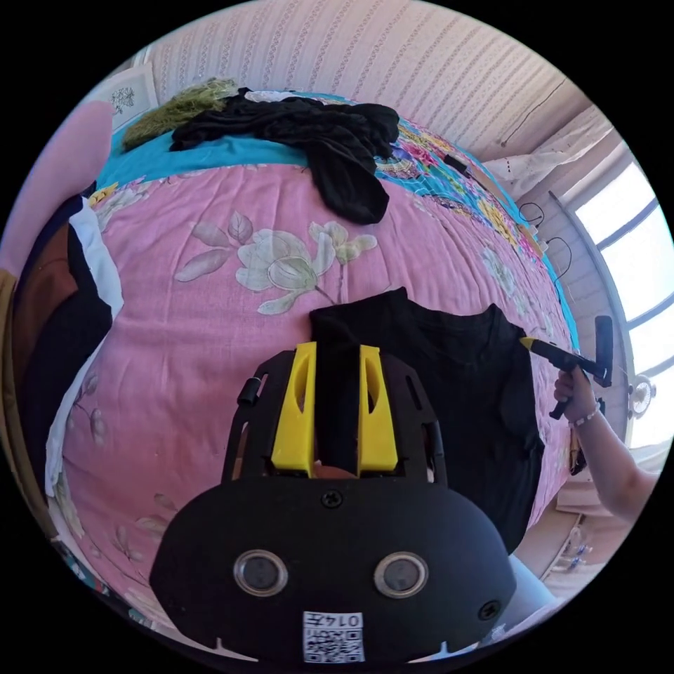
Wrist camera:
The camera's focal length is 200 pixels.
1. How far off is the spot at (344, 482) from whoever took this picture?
5.0 cm
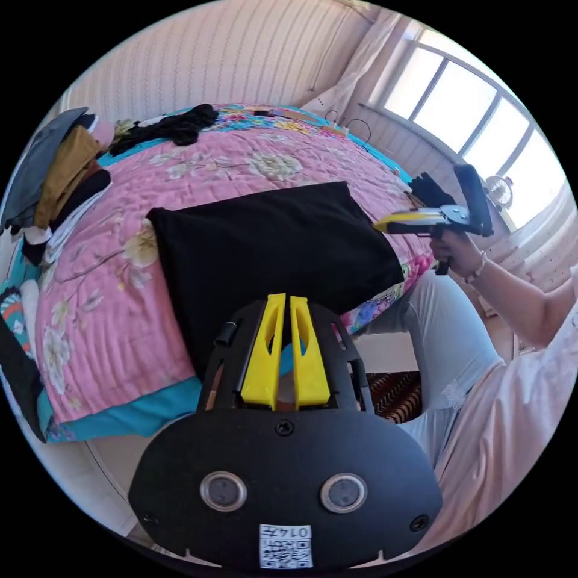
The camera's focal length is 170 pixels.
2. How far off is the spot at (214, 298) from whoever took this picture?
22.1 cm
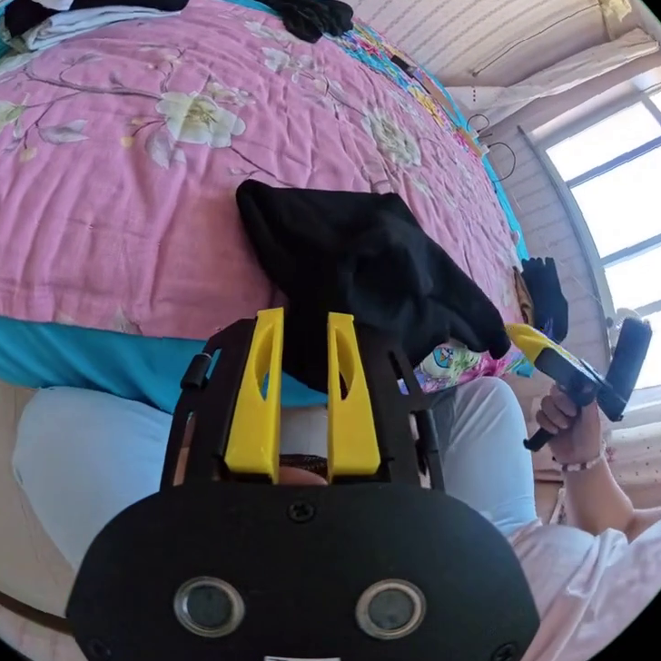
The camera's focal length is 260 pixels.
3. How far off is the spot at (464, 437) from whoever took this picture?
44.5 cm
